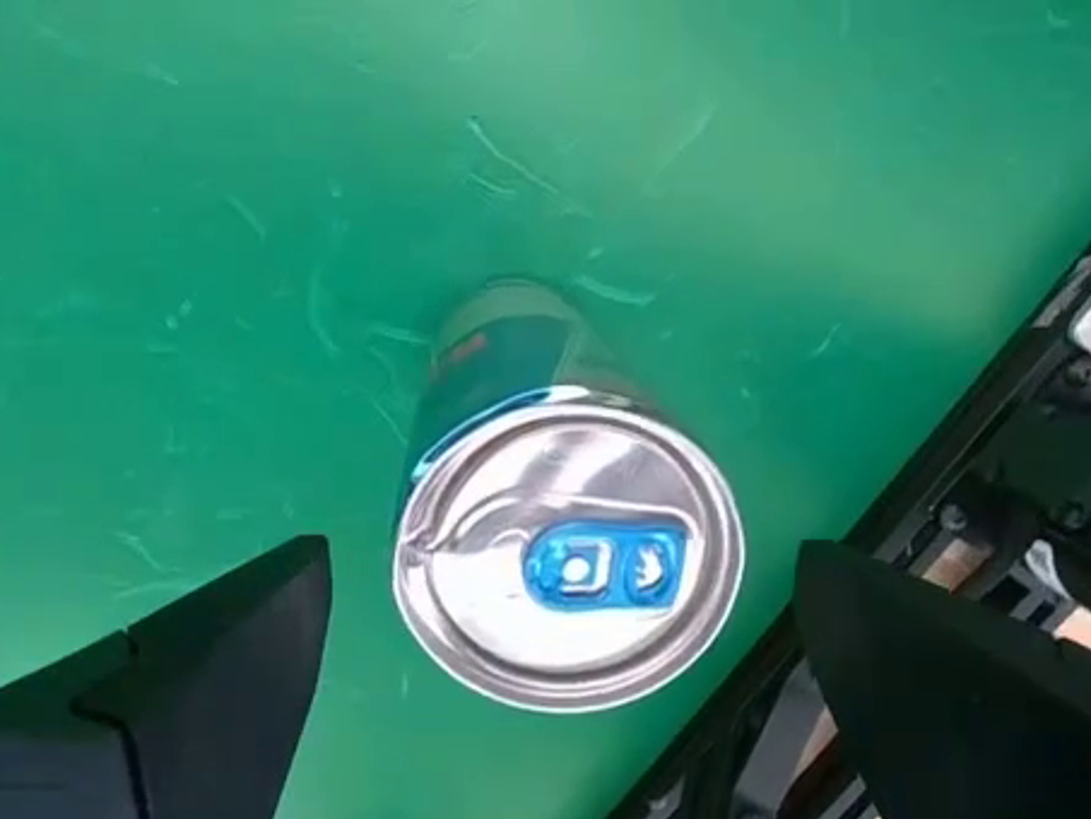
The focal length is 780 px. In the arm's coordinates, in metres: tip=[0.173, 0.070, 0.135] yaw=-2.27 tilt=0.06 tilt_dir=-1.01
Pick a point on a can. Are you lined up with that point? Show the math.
Can: at (569, 526)
Spot straight below the gripper: (554, 504)
Gap right in the picture ≈ 0.002 m
Gap up in the picture ≈ -0.004 m
Picture right, in the arm's axes = (cos(yaw), sin(yaw)) = (cos(-2.27), sin(-2.27)) = (-0.644, -0.765)
Picture up, in the arm's axes = (-sin(yaw), cos(yaw)) = (0.765, -0.644)
Move = gap right × picture right + gap up × picture up = 0.002 × (-0.644, -0.765) + (-0.004) × (0.765, -0.644) = (-0.004, 0.001) m
New position = tip + move = (0.173, 0.070) + (-0.004, 0.001) = (0.169, 0.071) m
Distance to move = √((-0.004)² + 0.001²) = 0.004 m
Lined up (within 0.02 m)? 0.004 < 0.02, so yes
